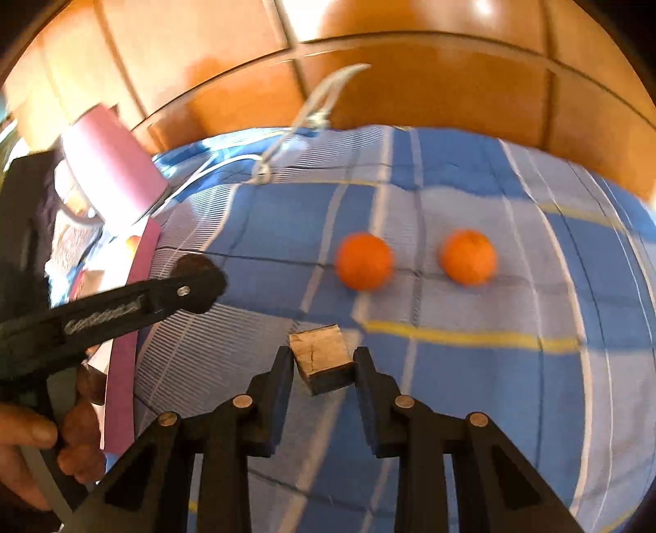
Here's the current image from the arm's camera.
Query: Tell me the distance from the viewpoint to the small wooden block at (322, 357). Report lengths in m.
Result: 0.112
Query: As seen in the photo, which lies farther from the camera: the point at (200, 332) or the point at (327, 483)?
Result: point at (200, 332)
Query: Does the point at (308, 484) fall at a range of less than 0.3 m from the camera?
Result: Yes.
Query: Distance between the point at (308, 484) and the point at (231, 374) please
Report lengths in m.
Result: 0.087
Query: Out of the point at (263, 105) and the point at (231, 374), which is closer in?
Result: point at (231, 374)
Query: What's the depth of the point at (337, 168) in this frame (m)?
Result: 0.278
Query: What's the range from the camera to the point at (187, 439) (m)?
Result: 0.061
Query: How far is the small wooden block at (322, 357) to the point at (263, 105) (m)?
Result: 0.411
